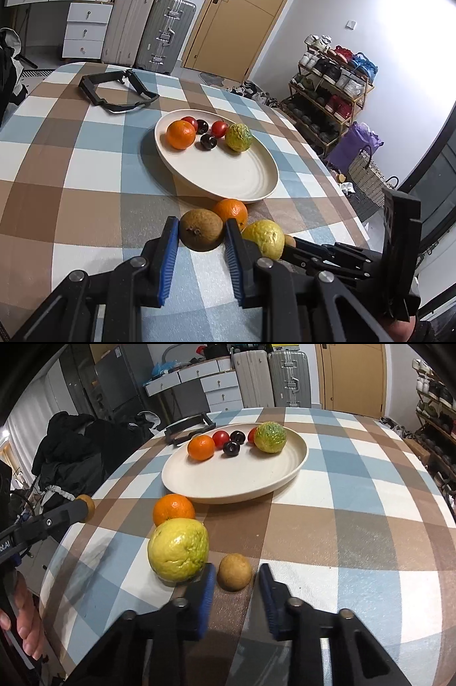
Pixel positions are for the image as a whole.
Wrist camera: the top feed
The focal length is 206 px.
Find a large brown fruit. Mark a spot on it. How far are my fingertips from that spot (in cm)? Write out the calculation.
Where the fingertips would meet: at (201, 223), depth: about 13.1 cm
Large brown fruit: at (201, 229), depth: about 11.7 cm
Forward = object depth - fingertip depth = 11.7 - 13.1 = -1.4 cm
Right of the fingertips: about 0.0 cm
Down from the fingertips: about 0.0 cm
Total distance = sqrt(forward^2 + right^2 + down^2) = sqrt((-1.4)^2 + 0.0^2 + 0.0^2) = 1.4 cm
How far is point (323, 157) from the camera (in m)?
1.685
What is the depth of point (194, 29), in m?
2.093
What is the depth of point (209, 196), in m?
0.268
